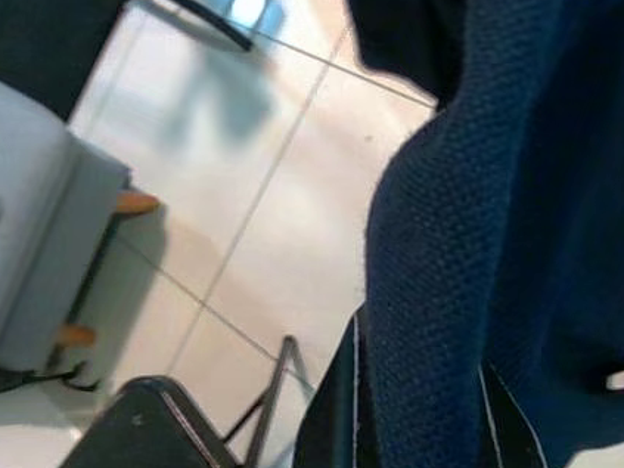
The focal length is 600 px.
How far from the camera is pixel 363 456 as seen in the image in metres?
0.068

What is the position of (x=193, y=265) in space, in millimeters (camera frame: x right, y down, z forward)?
(-242, 63, 1261)

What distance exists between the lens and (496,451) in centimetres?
6.7

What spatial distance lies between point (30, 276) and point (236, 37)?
617 mm

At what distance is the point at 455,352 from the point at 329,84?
3.773 ft

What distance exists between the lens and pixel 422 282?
6.9 cm

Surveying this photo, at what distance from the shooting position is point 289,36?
1246 millimetres

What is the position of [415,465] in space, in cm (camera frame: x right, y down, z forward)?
(1.1, 2.5, 6.5)

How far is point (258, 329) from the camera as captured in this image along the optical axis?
3.784 feet

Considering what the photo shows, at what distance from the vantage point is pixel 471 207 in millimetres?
67

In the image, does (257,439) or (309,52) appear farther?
(309,52)

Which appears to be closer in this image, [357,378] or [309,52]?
[357,378]

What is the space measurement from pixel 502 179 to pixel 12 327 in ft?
3.866

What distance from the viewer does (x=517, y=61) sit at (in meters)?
0.067

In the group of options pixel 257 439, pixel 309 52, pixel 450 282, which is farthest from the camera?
pixel 309 52

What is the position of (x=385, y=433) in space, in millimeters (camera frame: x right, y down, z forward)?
(8, 23, 68)

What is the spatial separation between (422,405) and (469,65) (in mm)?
40

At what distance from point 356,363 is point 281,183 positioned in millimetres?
1119

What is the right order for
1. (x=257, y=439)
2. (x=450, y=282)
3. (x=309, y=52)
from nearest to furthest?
(x=450, y=282), (x=257, y=439), (x=309, y=52)

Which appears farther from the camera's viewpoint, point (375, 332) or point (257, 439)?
point (257, 439)

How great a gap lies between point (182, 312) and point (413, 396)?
1226mm

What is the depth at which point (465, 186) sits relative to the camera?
0.067 meters

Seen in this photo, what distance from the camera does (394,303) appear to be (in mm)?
72
